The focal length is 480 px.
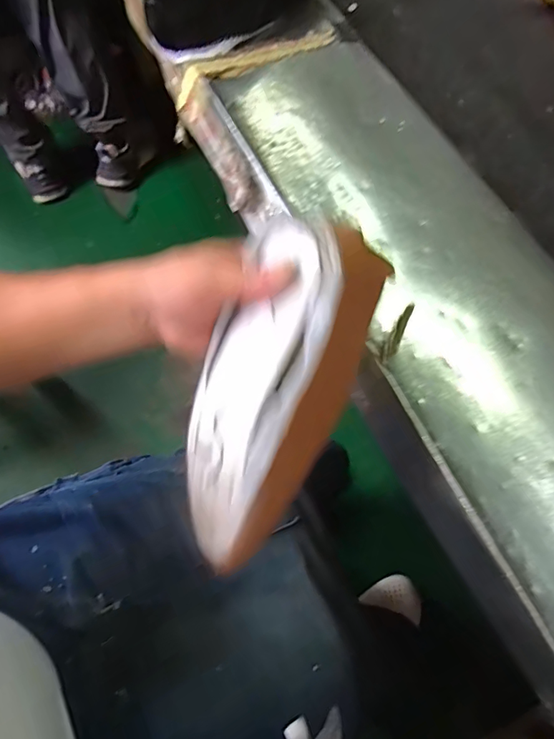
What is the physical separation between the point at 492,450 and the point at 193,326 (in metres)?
0.260

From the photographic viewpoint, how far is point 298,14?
65.8 cm

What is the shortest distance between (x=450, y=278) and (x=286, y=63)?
36.7 centimetres

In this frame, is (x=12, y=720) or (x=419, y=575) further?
(x=419, y=575)

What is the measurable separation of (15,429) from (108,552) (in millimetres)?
758

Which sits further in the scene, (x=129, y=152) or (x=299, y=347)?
(x=129, y=152)

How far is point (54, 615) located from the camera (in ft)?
1.392

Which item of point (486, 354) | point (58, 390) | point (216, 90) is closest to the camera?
point (486, 354)

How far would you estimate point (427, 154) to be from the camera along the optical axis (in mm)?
546

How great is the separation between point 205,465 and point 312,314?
0.142 metres

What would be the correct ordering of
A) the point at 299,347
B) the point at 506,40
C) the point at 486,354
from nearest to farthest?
the point at 299,347
the point at 486,354
the point at 506,40

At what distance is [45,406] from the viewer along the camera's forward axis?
1.111 metres

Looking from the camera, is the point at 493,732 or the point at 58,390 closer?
the point at 493,732

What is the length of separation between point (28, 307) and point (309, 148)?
0.363 metres

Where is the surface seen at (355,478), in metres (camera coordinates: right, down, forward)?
(0.168, 0.233, 1.032)

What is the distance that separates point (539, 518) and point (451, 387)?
0.395 ft

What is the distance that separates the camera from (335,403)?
0.343 metres

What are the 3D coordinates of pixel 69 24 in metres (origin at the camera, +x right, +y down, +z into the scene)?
(-0.469, -0.780, 1.088)

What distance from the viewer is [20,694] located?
1.056 feet

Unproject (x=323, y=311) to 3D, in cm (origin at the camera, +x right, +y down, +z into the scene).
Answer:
(2.7, -3.3, 27.5)

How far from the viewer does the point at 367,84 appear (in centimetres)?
60.2

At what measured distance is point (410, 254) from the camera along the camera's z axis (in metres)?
0.473

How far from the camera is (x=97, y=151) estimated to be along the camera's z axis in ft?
4.341
